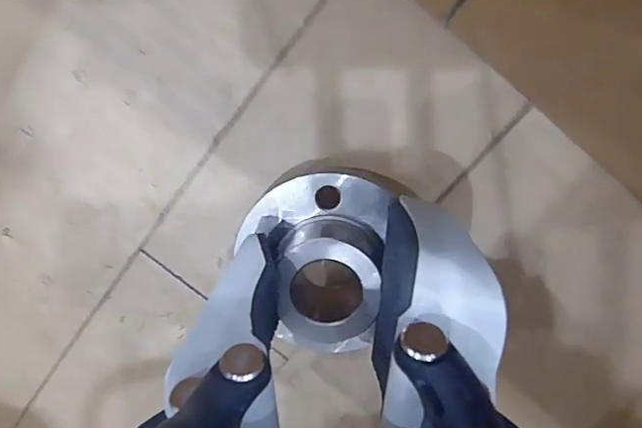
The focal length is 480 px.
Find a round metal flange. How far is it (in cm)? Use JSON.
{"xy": [325, 284], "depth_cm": 13.0}
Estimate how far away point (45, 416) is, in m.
0.174
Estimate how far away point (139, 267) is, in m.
0.157
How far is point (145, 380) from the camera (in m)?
0.168
